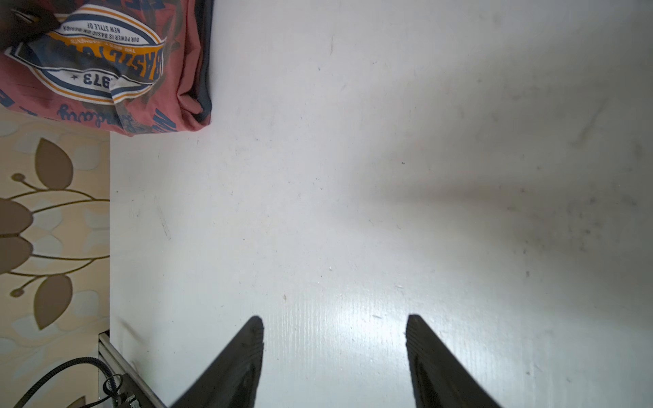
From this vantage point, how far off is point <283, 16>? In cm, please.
22.3 cm
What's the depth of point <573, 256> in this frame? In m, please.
0.111 m
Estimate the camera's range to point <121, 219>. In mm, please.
506 mm
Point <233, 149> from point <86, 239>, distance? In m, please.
0.624 m
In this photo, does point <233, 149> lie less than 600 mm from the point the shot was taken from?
yes
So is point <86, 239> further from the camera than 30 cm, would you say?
yes
